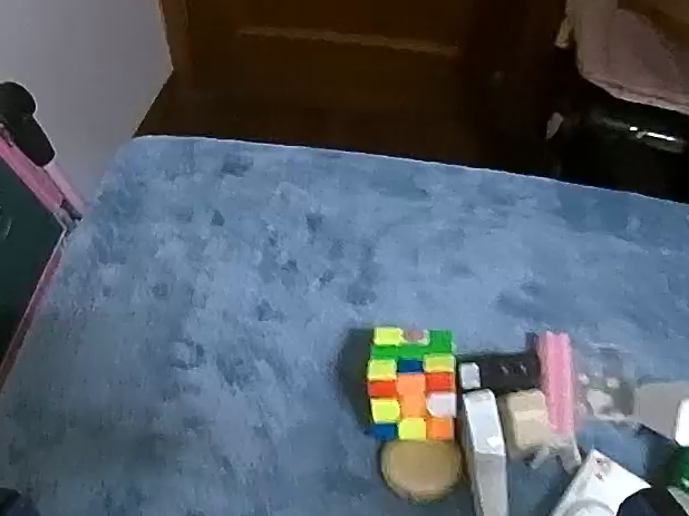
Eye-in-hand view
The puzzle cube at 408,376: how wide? Roughly 5.6 cm.
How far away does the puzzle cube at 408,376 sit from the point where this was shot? Roughly 41.5 cm.
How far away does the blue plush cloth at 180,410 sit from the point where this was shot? Roughly 47.5 cm.
